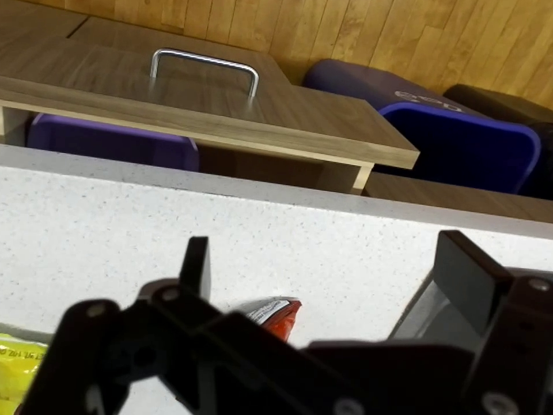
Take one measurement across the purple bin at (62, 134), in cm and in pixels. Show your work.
Actual size ≈ 17.5 cm
Edges: (29, 129), (197, 154)
Size in the image = √((197 - 29)² + (154 - 129)²) = 170 px
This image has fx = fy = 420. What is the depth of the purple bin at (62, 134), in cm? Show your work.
Depth = focal length × actual size / size in the image = 420 × 17.5 / 170 = 43.2 cm
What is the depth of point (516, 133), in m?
0.78
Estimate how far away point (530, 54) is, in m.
1.12
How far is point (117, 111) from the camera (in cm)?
36.5
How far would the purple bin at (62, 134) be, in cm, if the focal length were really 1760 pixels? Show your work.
Depth = focal length × actual size / size in the image = 1760 × 17.5 / 170 = 181.2 cm
